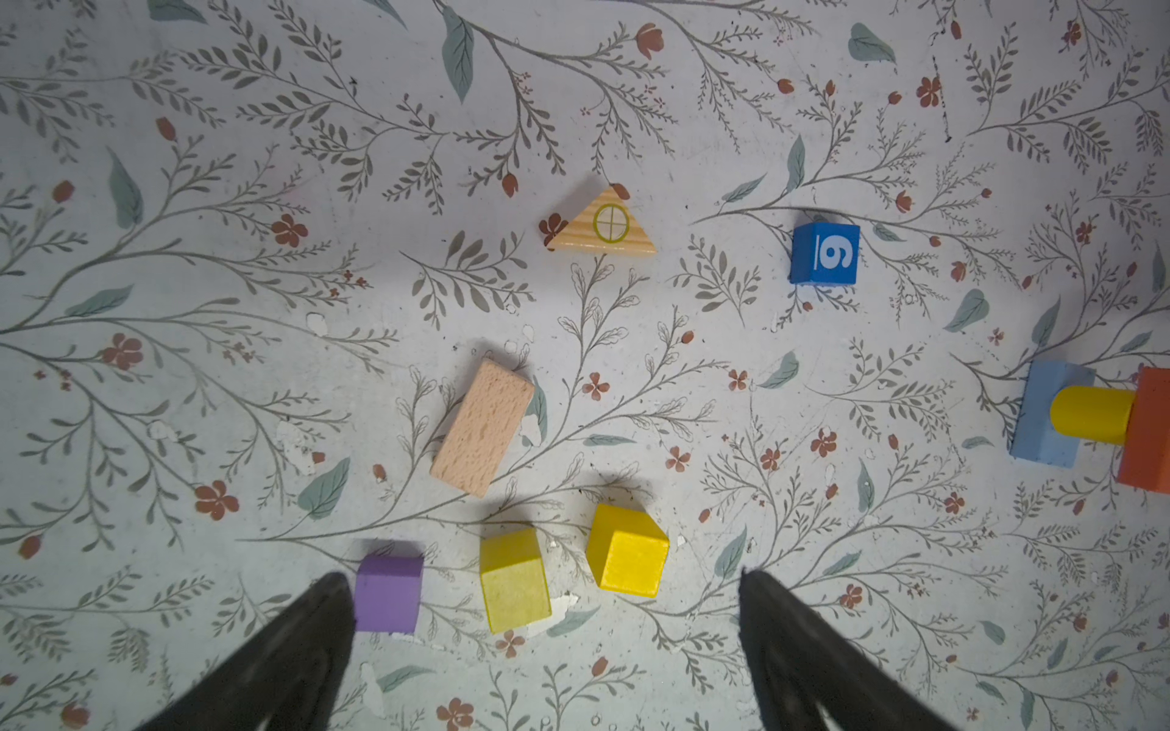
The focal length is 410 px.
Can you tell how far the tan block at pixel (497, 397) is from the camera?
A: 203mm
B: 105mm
A

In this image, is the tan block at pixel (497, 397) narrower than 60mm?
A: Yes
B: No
A

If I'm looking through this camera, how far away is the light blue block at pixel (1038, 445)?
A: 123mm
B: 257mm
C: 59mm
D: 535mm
B

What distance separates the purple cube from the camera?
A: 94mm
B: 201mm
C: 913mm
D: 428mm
B

